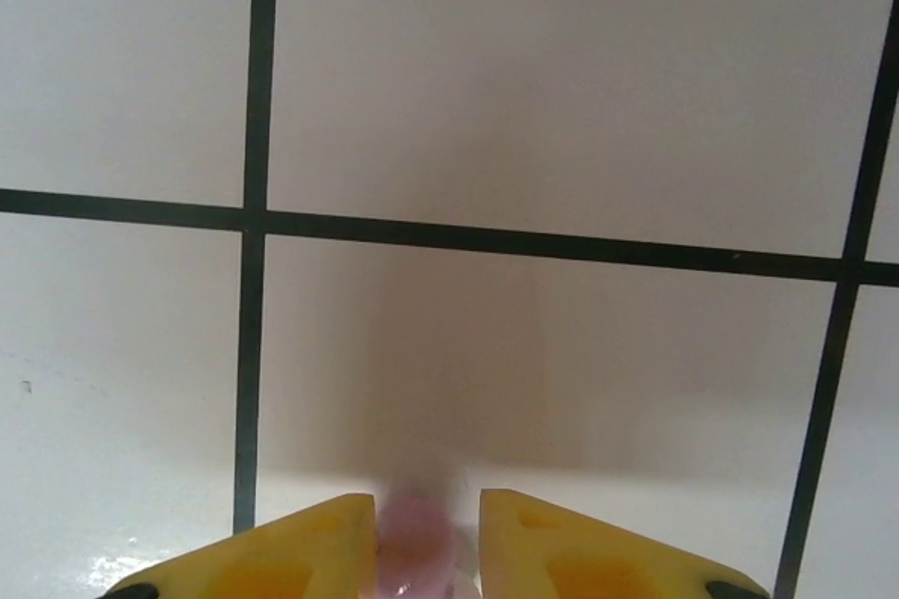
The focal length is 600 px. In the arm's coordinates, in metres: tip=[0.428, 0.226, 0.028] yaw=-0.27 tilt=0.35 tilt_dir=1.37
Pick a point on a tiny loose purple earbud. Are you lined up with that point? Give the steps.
Tiny loose purple earbud: at (412, 561)
Where the gripper would land: (428, 486)
Gap right in the image: about -0.002 m
Gap up in the image: about -0.010 m
Image right, in the arm's axes = (cos(yaw), sin(yaw)) = (cos(-0.27), sin(-0.27)) = (0.964, -0.267)
Image up, in the arm's axes = (-sin(yaw), cos(yaw)) = (0.267, 0.964)
Move = gap right * image right + gap up * image up = -0.002 * (0.964, -0.267) + (-0.010) * (0.267, 0.964) = (-0.005, -0.009) m
Goal = tip + move = (0.428, 0.226) + (-0.005, -0.009) = (0.423, 0.217) m
Distance to move = sqrt((-0.005)^2 + (-0.009)^2) = 0.010 m
Lined up (within 0.02 m)? 0.010 < 0.02, so yes
